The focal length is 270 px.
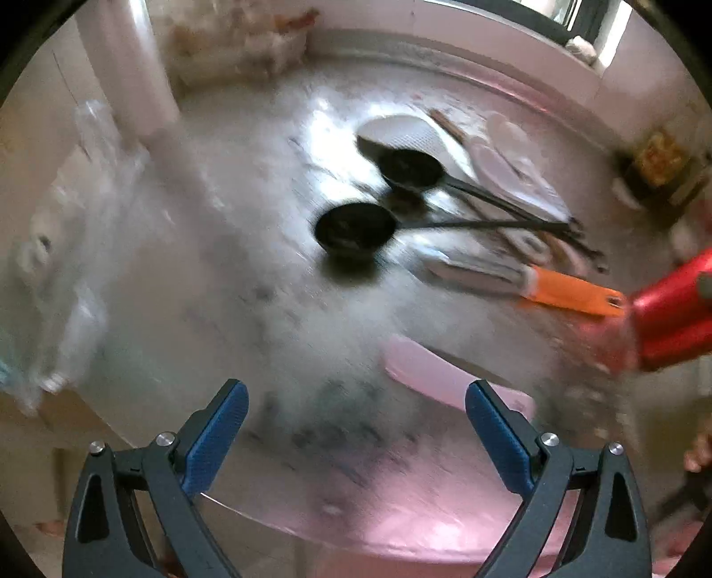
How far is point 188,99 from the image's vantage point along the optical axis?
25.7 cm

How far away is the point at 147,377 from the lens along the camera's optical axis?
0.13 metres

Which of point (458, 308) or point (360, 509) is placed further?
point (458, 308)

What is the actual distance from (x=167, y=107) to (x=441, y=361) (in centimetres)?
40.3

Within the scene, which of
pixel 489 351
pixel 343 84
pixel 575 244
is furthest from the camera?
pixel 343 84

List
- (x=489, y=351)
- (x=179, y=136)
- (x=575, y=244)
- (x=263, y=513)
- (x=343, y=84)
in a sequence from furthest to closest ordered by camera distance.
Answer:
(x=343, y=84)
(x=179, y=136)
(x=575, y=244)
(x=489, y=351)
(x=263, y=513)

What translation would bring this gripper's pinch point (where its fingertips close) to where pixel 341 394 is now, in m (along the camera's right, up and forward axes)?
(-0.007, -0.012, 0.007)

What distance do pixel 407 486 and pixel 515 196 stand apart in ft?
0.69

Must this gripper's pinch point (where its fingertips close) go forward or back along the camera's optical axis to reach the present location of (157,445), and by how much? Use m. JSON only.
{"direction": "back", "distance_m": 0.072}

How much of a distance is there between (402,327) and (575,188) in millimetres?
264

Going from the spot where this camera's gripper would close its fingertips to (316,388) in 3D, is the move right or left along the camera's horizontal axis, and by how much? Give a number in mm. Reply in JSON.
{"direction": "left", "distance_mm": 20}

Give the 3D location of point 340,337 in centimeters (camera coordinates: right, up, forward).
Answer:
(-0.8, -1.8, 14.8)

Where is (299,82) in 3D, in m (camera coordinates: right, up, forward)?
(-0.070, 0.282, 0.256)

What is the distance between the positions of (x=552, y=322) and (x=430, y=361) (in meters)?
0.10

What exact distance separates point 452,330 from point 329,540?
14.0cm

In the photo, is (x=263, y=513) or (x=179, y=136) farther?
(x=179, y=136)

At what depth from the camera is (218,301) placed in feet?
0.51

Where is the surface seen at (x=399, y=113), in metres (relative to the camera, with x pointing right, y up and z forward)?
(0.046, 0.198, 0.229)

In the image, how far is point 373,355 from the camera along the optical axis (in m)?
0.15

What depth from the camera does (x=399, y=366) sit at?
144 mm

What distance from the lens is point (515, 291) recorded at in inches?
6.37

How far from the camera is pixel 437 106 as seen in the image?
0.24m

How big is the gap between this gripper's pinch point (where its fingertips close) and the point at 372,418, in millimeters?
26

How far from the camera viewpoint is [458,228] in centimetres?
17.7

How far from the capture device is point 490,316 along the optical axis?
154mm

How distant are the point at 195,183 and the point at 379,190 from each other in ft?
0.51

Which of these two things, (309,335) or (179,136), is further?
(179,136)
